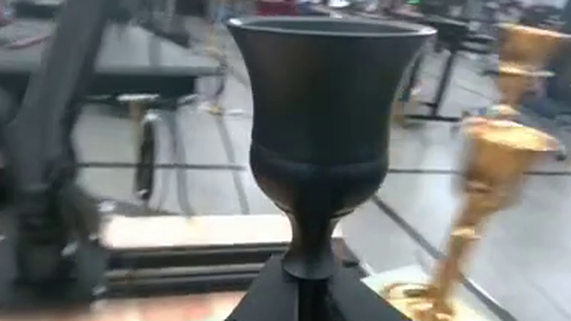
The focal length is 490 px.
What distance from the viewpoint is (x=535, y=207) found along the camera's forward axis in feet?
10.726

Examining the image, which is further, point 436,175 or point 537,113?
point 537,113

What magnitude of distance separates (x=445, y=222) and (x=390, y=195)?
378 millimetres

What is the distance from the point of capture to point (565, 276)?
2.481m

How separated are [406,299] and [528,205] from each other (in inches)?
130.43

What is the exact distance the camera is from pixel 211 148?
3216 millimetres

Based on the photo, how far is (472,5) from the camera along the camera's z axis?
4794 mm

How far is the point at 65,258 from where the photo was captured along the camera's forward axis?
0.489 m

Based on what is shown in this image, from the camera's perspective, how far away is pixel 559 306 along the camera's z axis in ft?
7.282

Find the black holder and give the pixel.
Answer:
(320, 118)

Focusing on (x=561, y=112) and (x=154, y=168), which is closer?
(x=154, y=168)

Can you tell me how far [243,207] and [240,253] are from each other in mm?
1970

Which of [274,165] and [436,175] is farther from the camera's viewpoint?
[436,175]

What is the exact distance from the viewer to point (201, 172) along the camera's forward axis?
2867 millimetres

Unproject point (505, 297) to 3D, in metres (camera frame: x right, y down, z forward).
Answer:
(0.980, 0.615, 2.205)

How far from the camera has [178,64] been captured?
996mm

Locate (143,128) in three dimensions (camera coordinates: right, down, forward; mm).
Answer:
(-398, -87, 1370)

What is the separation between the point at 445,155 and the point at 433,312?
3.812 metres
